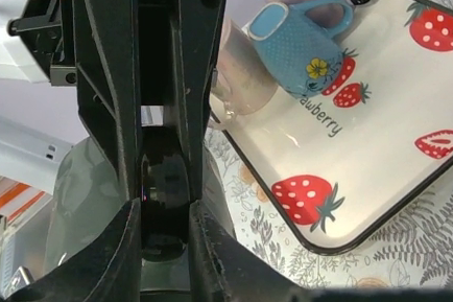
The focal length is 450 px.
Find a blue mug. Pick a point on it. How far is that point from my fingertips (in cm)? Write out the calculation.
Where the fingertips would meet: at (165, 206), depth: about 14.9 cm
Blue mug: at (297, 48), depth: about 50.0 cm
Ahead = object depth - fingertip depth = 50.0 - 14.9 = 35.1 cm
Right of the fingertips: about 14.5 cm
Down from the fingertips: about -13.1 cm
Distance = sqrt(ahead^2 + right^2 + down^2) = sqrt(35.1^2 + 14.5^2 + (-13.1)^2) = 40.2 cm
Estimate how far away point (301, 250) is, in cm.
47.0
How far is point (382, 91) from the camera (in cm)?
48.2
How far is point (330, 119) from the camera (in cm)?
51.5
